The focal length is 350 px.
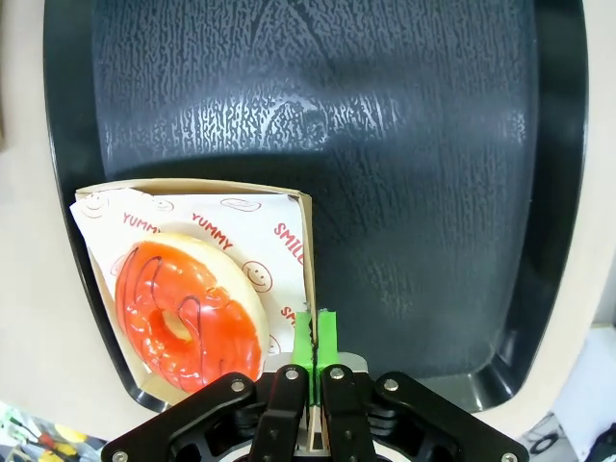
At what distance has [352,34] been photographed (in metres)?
0.15

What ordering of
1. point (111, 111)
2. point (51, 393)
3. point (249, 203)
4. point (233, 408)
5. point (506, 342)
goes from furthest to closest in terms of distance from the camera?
point (51, 393), point (506, 342), point (111, 111), point (249, 203), point (233, 408)

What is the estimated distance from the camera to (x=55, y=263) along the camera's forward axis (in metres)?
0.21

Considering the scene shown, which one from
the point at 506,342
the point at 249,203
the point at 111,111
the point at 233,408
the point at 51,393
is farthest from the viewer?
the point at 51,393

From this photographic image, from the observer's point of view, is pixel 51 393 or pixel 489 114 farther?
pixel 51 393

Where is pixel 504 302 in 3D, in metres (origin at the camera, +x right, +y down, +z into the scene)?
(0.130, 0.042, 0.205)

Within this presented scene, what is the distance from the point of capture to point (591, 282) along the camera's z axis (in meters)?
0.20

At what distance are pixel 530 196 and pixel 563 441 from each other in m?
2.49

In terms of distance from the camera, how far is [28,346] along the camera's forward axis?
9.84 inches

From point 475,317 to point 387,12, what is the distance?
0.19 metres

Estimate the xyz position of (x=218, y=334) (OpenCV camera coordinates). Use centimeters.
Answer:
(-4.1, 4.4, 15.2)

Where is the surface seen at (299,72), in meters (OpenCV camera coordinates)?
(-0.005, -0.081, 0.157)

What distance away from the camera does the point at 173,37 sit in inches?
5.90

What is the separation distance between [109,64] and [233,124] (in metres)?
0.08

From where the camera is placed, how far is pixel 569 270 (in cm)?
20.0

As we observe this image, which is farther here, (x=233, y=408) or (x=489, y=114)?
(x=489, y=114)

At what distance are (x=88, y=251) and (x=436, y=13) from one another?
0.748ft

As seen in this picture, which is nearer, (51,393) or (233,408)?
(233,408)

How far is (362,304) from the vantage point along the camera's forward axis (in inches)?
8.10

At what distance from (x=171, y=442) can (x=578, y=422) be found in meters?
1.83

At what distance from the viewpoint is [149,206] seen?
0.15 meters

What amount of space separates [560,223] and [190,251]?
0.20 meters

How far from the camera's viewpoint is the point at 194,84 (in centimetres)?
16.0
